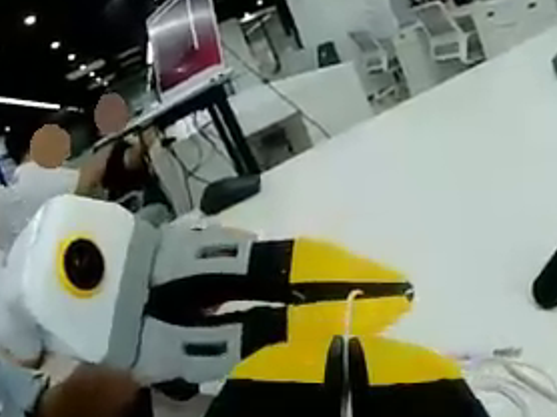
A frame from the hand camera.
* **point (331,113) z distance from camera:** 217 cm
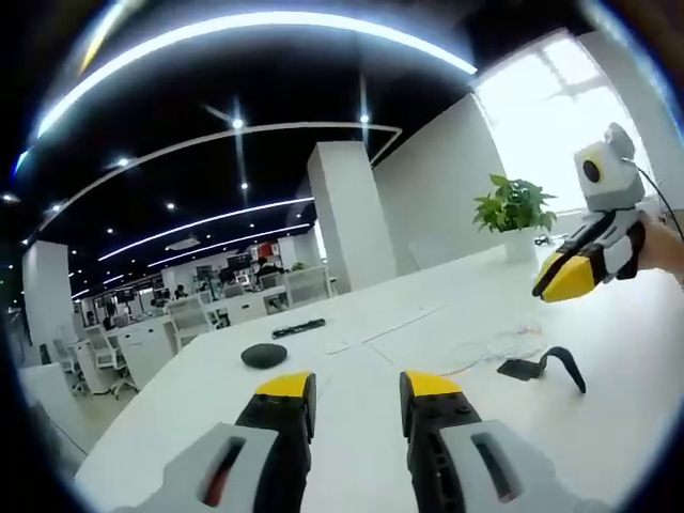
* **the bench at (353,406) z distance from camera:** 22 cm
